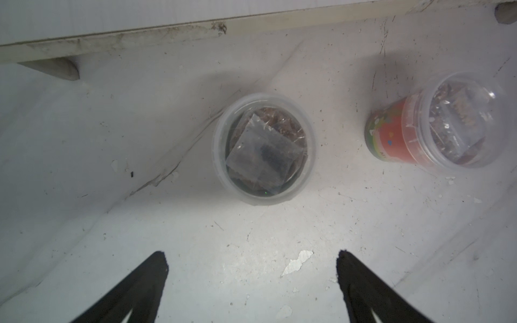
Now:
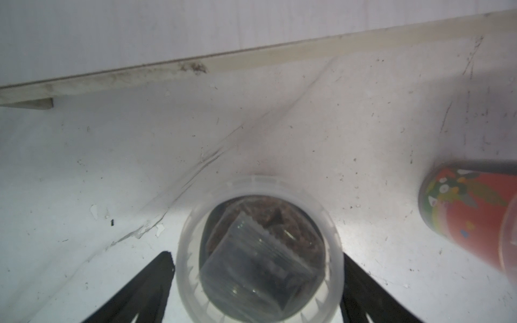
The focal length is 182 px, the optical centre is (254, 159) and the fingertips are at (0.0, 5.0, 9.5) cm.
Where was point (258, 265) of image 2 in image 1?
[266, 150]
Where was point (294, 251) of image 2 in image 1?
[288, 138]
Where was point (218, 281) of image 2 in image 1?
[240, 165]
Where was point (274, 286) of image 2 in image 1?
[277, 163]
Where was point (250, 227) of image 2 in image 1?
[260, 124]
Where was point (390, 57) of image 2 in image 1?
[336, 42]
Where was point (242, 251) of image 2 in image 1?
[255, 142]
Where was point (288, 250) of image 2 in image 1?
[284, 137]
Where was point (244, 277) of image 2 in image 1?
[256, 160]
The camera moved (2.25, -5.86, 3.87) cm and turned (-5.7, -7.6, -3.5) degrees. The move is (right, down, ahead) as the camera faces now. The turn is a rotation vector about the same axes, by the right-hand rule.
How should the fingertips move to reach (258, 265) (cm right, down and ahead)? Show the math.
Same point in image 1: (266, 150)
Lens distortion: small
Without the rotation = (266, 150) rotated by (5.7, 7.6, 3.5) degrees = (292, 133)
Parallax in y = 133 - 265 = -132 px
Pixels from centre = 133 - 159 = -26 px
Depth = (focal length * move down - pixels from centre * move ahead) / parallax = (182 * (-5.86) - (-26) * 3.87) / (-132) = (-1066.52 - (-100.62)) / (-132) = -965.9 / (-132) = 7.3 cm
Right of the camera: about 0.2 cm
Down from the camera: about 4.0 cm
Offset = (right, down, depth) - fingertips = (0.2, 4.0, 7.3) - (0.0, 5.0, 9.5) = (0.2, -1.0, -2.2) cm
Is that point where the fingertips would close? no
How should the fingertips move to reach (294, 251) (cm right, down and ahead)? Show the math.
Same point in image 1: (288, 138)
Lens distortion: small
Without the rotation = (288, 138) rotated by (5.7, 7.6, 3.5) degrees = (316, 121)
Parallax in y = 121 - 251 = -130 px
Pixels from centre = 121 - 159 = -38 px
Depth = (focal length * move down - pixels from centre * move ahead) / parallax = (182 * (-5.86) - (-38) * 3.87) / (-130) = (-1066.52 - (-147.06)) / (-130) = -919.46 / (-130) = 7.1 cm
Right of the camera: about 1.6 cm
Down from the camera: about 3.4 cm
Offset = (right, down, depth) - fingertips = (1.6, 3.4, 7.1) - (0.0, 5.0, 9.5) = (1.6, -1.6, -2.4) cm
Is that point where the fingertips would close? no
